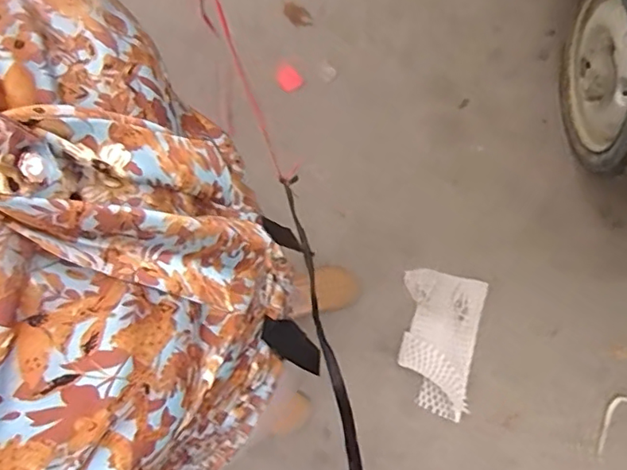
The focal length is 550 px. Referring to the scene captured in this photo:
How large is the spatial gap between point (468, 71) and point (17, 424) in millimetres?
1552

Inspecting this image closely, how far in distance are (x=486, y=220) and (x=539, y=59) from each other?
0.475 metres

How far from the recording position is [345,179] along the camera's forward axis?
152.2 cm

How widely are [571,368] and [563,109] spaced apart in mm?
642

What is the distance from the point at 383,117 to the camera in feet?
5.099

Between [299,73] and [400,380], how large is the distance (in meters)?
0.900

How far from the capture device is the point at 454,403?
1368 millimetres

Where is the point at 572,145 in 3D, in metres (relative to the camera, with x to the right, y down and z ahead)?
(0.644, -0.223, 1.423)

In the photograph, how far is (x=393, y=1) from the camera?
1643mm

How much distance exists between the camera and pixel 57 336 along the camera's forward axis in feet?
0.680

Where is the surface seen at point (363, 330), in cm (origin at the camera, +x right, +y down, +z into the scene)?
(12.9, 24.8, 144.3)

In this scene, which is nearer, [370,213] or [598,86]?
[598,86]

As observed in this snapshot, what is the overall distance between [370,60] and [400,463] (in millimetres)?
1096

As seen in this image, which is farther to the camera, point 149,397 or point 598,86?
point 598,86

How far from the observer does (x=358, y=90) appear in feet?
5.196

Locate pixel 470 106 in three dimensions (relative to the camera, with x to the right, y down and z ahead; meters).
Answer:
(0.423, -0.346, 1.521)

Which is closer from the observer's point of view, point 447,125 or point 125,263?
point 125,263

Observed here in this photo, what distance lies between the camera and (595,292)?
1363 millimetres

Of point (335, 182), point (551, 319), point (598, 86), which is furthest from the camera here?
point (335, 182)

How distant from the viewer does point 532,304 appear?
137.8 cm

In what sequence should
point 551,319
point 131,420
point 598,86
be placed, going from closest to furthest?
1. point 131,420
2. point 598,86
3. point 551,319

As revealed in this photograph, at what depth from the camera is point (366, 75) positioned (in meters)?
1.594

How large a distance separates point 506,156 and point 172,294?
1.350 meters
